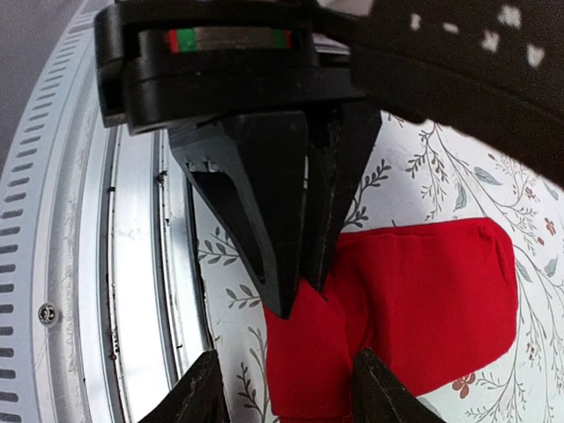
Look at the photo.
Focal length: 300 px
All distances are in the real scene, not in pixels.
- Euclidean the spot at column 461, row 204–the spot at column 484, row 277: 55mm.
- farther from camera (the spot at column 484, row 277 vs the spot at column 181, row 404): The spot at column 484, row 277.
- the rail located at column 132, row 264 depth from viewpoint: 129mm.
